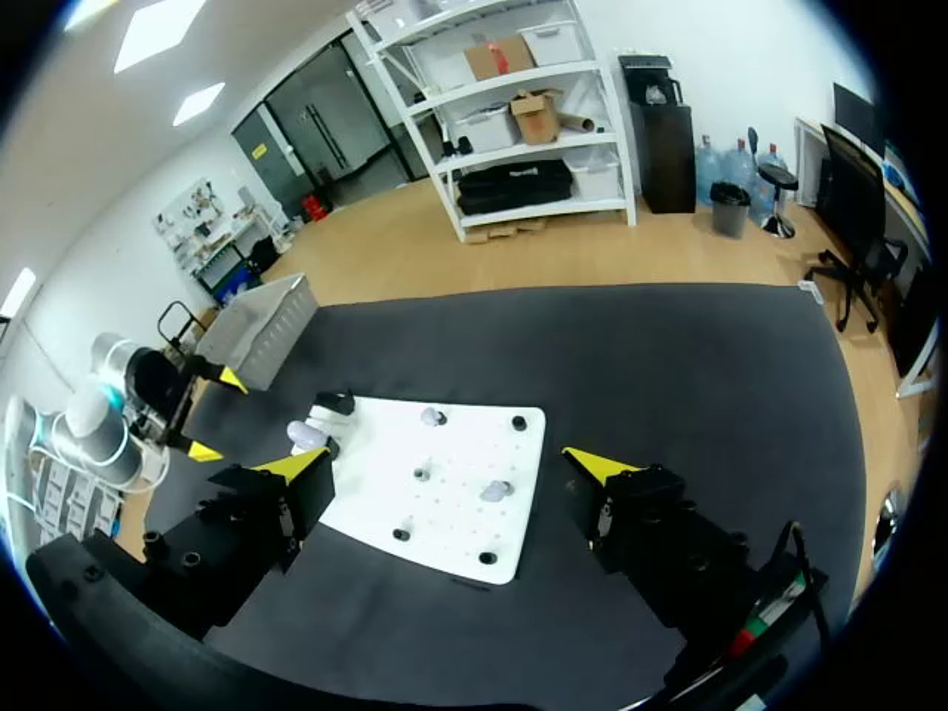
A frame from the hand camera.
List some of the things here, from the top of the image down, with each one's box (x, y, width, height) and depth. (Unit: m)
1. black coffee machine: [619, 55, 77, 158], 1.113 m
2. cardboard box: [511, 89, 49, 56], 1.231 m
3. white plastic storage bin: [458, 102, 62, 51], 1.397 m
4. black cabinet: [630, 102, 66, 111], 1.169 m
5. white plastic storage bin: [563, 147, 59, 53], 1.468 m
6. black bag: [458, 158, 114, 57], 1.738 m
7. black bag: [247, 237, 31, 39], 3.674 m
8. white plastic storage bin: [197, 274, 120, 116], 0.459 m
9. white rectangular board: [307, 397, 238, 188], 0.258 m

